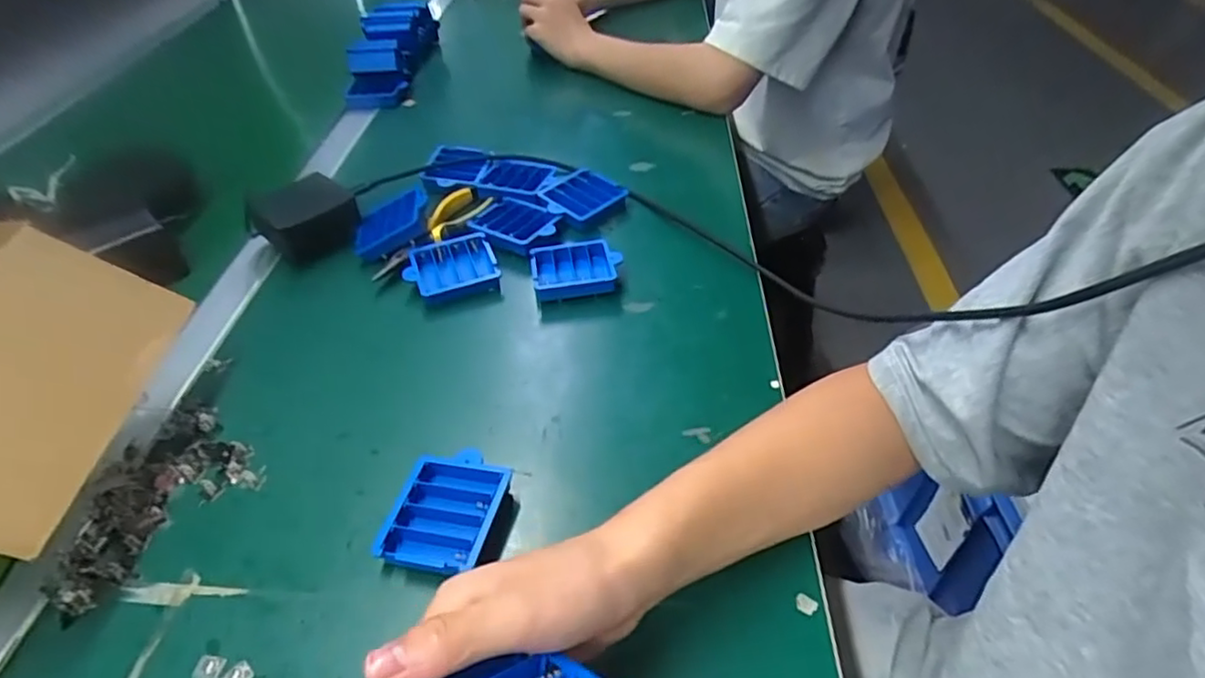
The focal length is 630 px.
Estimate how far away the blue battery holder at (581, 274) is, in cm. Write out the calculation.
Endpoints: (531, 273), (622, 261)
Real size ≈ 8.1 cm
Size in the image = √((622 - 531)² + (273 - 261)²) = 92 px
Distance from the camera = focal length × real size / size in the image = 630 × 8.1 / 92 = 55.5 cm
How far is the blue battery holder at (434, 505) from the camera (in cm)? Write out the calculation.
Endpoints: (470, 450), (418, 570)
Real size ≈ 8.1 cm
Size in the image = √((470 - 418)² + (570 - 450)²) = 131 px
Distance from the camera = focal length × real size / size in the image = 630 × 8.1 / 131 = 39.0 cm
